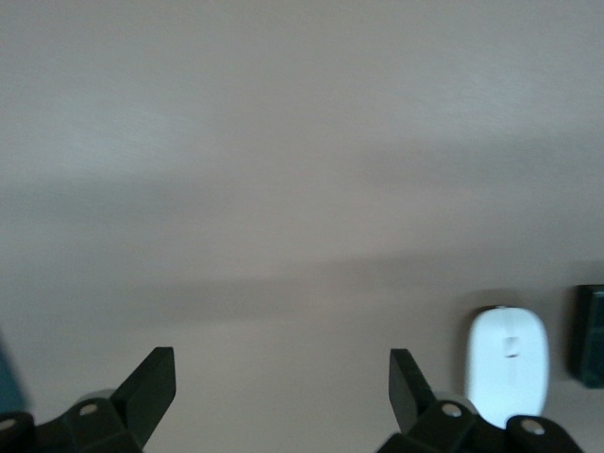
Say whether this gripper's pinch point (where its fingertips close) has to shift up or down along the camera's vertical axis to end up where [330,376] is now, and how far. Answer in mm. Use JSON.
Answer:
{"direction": "down", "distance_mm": 60}

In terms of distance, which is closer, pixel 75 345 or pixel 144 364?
pixel 144 364

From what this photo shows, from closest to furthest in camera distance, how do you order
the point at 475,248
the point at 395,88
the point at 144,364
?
1. the point at 144,364
2. the point at 395,88
3. the point at 475,248

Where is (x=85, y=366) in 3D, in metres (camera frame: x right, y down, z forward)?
(-0.185, 0.115, 0.305)

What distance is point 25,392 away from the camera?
0.310m

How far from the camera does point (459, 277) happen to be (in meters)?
0.287

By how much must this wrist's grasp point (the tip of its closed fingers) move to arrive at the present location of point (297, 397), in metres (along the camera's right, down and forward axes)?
(0.004, 0.080, 0.146)

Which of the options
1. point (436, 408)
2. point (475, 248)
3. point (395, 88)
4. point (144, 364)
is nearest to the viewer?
point (436, 408)

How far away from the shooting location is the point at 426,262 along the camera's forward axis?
284 millimetres

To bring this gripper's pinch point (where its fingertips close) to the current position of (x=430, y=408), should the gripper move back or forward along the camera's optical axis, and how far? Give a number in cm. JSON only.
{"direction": "back", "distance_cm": 5.6}

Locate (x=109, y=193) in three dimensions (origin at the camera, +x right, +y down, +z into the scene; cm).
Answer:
(-14.8, -2.8, 27.4)

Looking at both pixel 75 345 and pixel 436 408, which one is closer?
pixel 436 408

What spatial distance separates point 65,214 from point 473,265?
0.317 meters

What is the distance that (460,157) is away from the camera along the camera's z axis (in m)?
0.267

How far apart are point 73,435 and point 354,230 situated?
21.6 centimetres

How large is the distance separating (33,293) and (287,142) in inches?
9.33

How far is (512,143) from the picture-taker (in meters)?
0.265

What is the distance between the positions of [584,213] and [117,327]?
378 mm

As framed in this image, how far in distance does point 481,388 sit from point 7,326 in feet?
1.261

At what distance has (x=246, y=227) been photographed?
0.279 m

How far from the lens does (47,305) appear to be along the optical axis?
0.294 metres

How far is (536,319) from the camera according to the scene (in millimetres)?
279

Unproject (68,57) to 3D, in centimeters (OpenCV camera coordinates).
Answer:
(-16.6, -12.1, 25.4)

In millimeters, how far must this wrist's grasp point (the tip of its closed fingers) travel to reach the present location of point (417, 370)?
62

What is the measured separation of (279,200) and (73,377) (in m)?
0.233

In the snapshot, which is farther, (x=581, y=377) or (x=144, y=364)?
(x=581, y=377)

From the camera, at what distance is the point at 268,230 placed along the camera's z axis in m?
0.279
